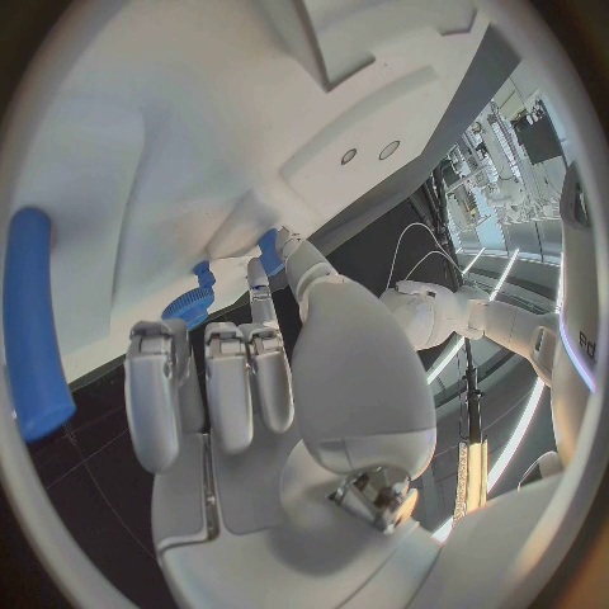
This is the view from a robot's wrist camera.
The estimated depth of pixel <316, 113> from the camera is 6 centimetres.
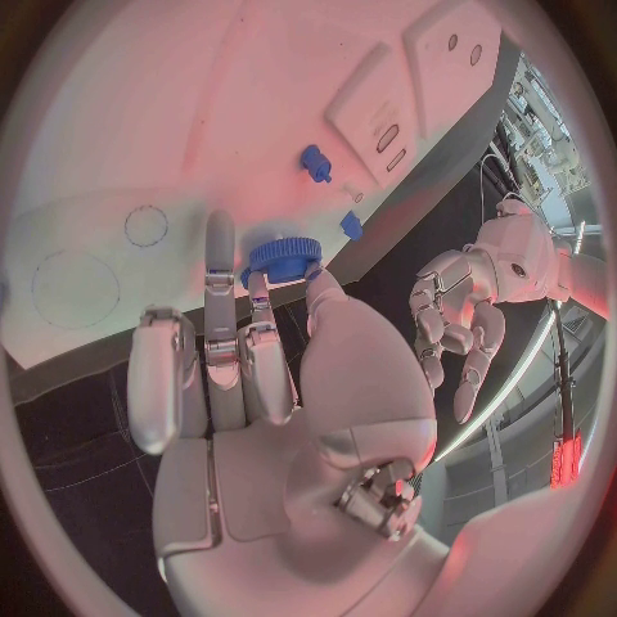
The estimated depth of pixel <440, 192> from the camera is 34 centimetres.
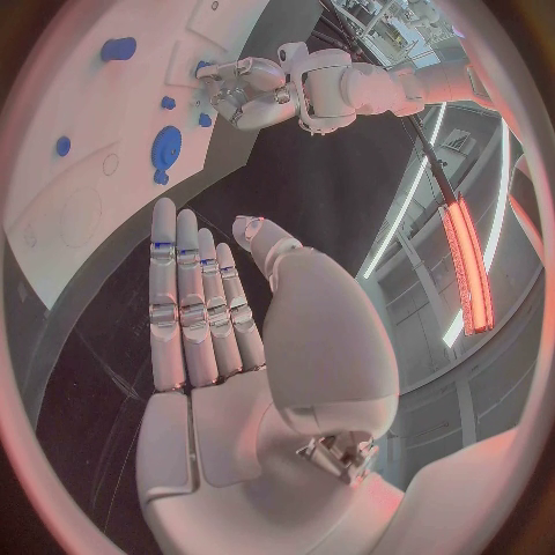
The estimated depth of pixel <376, 215> from the camera is 103 centimetres.
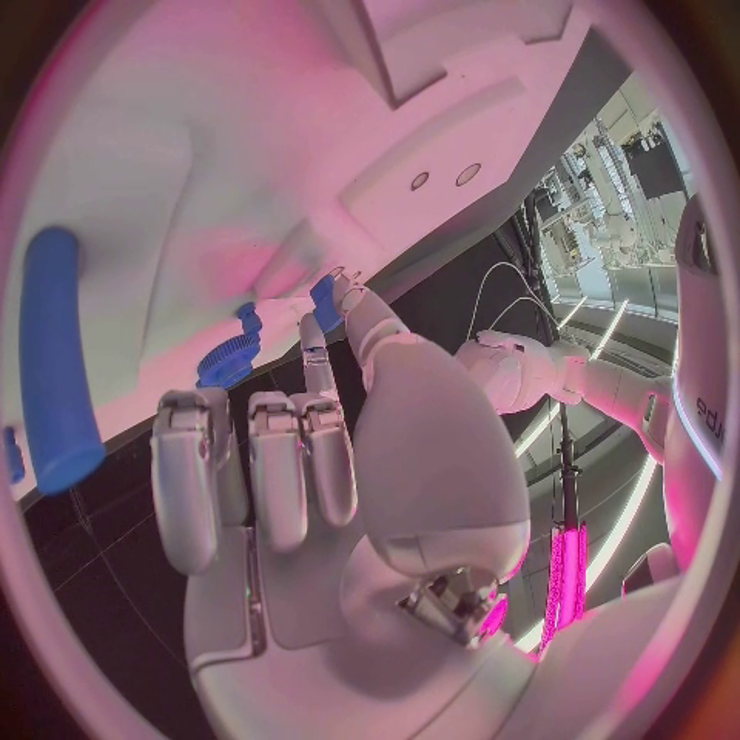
The estimated depth of pixel <427, 201> from the camera is 13 centimetres.
